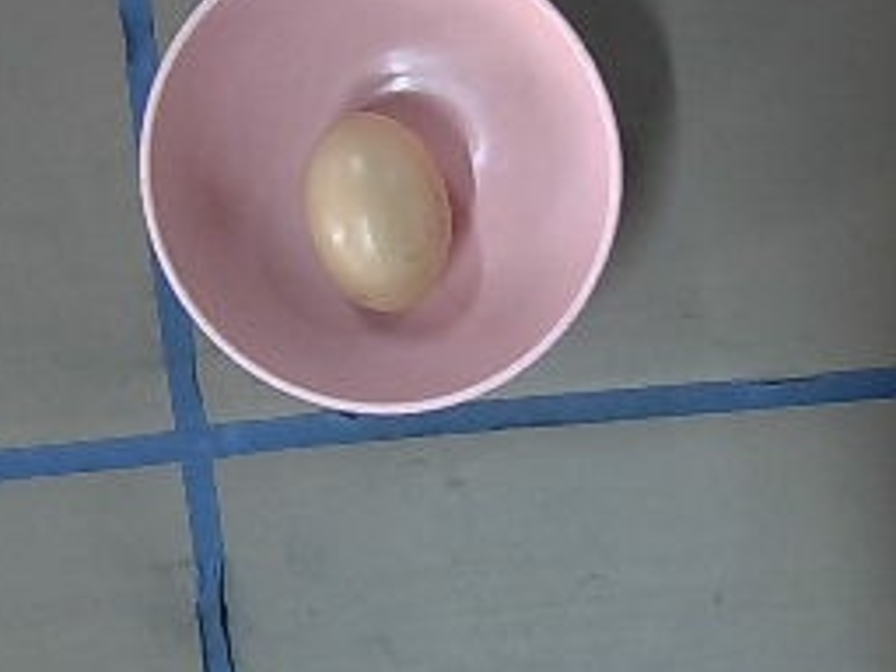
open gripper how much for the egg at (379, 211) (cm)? Maybe 4.3 centimetres.
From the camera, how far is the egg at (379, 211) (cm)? 47.1 centimetres, roughly.
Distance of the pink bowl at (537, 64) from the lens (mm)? Looks like 472 millimetres.
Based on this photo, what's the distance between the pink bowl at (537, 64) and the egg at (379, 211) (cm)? Roughly 6.3 centimetres.
